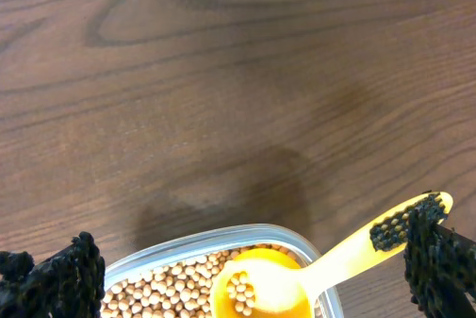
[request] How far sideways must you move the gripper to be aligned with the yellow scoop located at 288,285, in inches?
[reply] 1.0 in right, approximately.
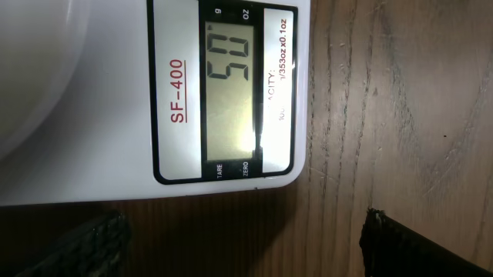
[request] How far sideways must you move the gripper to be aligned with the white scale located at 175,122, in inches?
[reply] 1.0 in left, approximately.
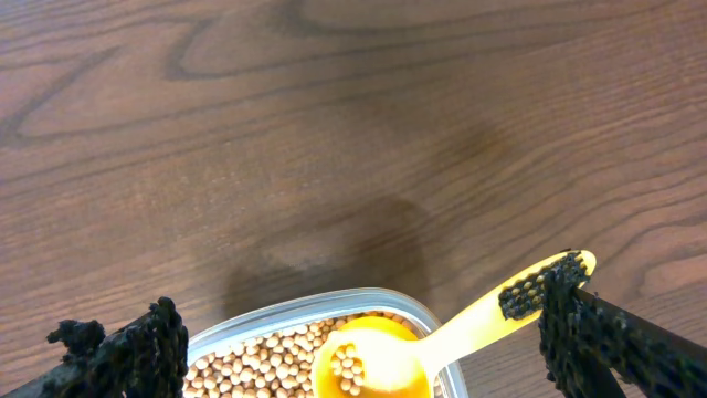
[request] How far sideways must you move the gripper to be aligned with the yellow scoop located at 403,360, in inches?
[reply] 1.0 in right, approximately.
